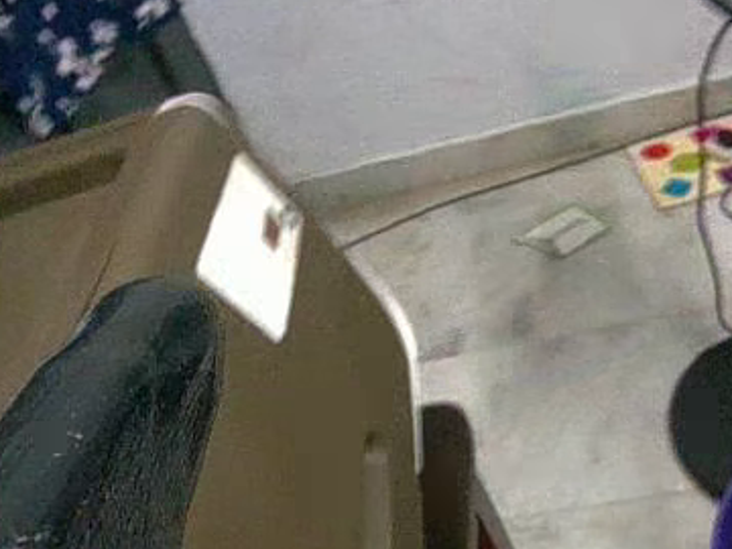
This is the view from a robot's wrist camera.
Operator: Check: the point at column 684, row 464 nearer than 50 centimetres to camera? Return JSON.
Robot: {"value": false}
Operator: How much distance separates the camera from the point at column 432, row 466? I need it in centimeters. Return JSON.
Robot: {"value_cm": 55}
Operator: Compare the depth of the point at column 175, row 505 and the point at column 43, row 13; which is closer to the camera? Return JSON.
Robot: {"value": "point at column 175, row 505"}
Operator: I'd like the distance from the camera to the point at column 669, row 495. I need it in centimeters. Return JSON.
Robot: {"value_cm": 92}
